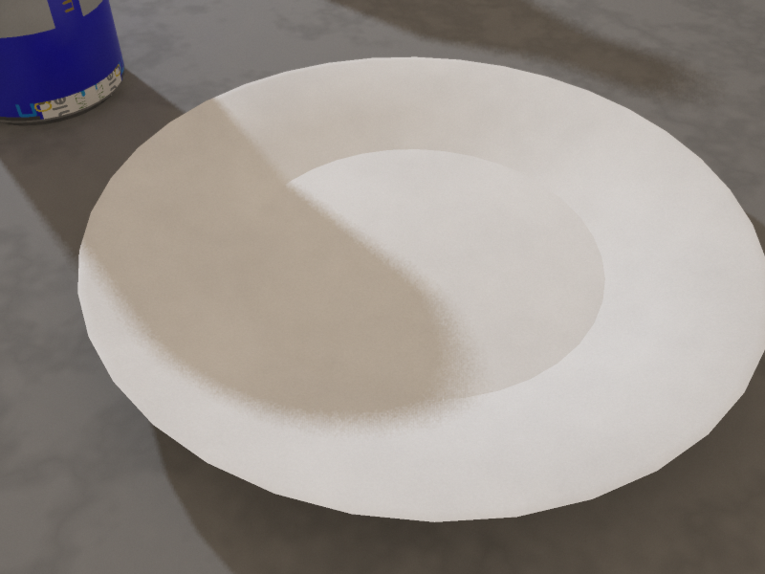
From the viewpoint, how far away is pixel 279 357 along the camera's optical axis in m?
0.241

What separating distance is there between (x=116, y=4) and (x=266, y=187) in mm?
200

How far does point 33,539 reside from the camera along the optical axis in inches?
7.96

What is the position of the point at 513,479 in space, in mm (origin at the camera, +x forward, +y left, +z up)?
(197, -33, -49)

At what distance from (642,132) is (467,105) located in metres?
0.074

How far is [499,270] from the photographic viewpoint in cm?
27.2

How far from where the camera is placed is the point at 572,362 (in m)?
0.241

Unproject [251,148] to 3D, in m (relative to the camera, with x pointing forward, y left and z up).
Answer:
(0.311, 0.053, 0.056)

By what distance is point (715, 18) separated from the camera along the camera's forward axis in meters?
0.426

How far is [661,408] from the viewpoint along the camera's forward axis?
215 millimetres

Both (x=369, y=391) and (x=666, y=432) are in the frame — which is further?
(x=369, y=391)

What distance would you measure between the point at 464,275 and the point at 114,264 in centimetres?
11.8

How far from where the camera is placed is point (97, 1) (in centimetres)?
32.8

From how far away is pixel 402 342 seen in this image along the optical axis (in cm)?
24.8

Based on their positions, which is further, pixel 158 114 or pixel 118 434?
pixel 158 114

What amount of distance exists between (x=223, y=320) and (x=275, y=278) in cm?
2.7

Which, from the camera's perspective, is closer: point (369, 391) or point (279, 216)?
point (369, 391)
